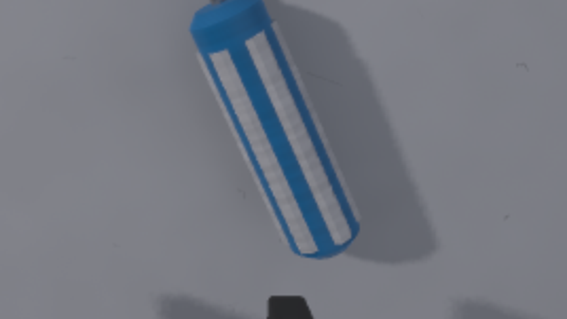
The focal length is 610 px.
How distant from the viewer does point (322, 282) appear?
0.202m

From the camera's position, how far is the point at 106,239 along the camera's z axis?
18.3 cm

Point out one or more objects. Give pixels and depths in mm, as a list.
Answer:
- screwdriver (263, 96): 155 mm

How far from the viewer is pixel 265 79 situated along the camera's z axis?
153mm

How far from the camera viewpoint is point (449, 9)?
0.180m

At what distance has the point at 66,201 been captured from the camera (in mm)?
176

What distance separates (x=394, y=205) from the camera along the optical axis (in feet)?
0.649
